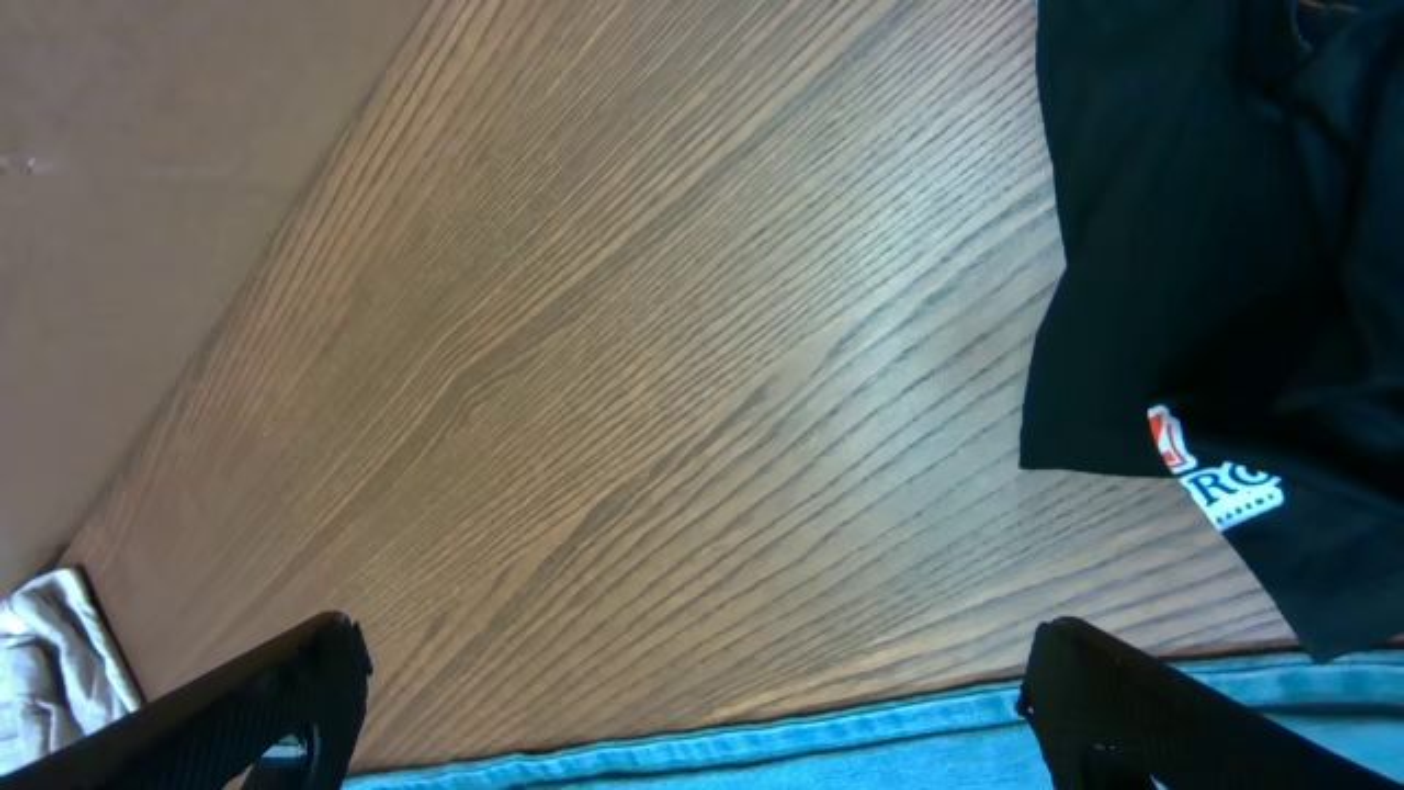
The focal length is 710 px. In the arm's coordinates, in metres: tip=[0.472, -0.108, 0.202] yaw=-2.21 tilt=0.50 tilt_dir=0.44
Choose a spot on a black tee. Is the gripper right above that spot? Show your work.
Black tee: at (1220, 332)
Where the gripper would land: (928, 386)
Error right in the picture ≈ 0.089 m
Error up in the picture ≈ 0.028 m
Picture right, in the arm's axes = (cos(yaw), sin(yaw)) = (cos(-2.21), sin(-2.21)) = (-0.597, -0.803)
Picture up, in the arm's axes = (-sin(yaw), cos(yaw)) = (0.803, -0.597)
Move = error right × picture right + error up × picture up = 0.089 × (-0.597, -0.803) + 0.028 × (0.803, -0.597) = (-0.031, -0.088) m
Target = tip + move = (0.472, -0.108) + (-0.031, -0.088) = (0.441, -0.196) m
Length of the move = √((-0.031)² + (-0.088)²) = 0.093 m
Lined up (within 0.02 m)? 0.093 ≥ 0.02, so no
